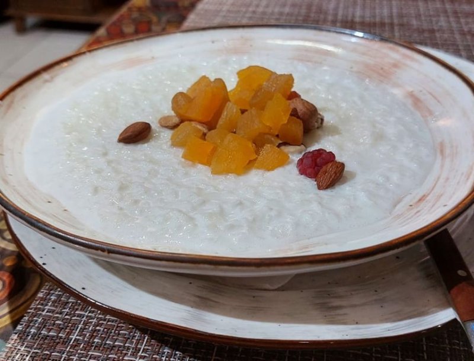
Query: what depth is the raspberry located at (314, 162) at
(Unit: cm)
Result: Estimated at 39 centimetres.
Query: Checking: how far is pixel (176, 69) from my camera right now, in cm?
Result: I'd say 50 centimetres.
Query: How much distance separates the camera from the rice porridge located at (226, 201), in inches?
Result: Close to 15 inches.
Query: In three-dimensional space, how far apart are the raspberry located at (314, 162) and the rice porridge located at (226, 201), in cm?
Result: approx 5 centimetres
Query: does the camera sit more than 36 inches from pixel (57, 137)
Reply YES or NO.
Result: NO
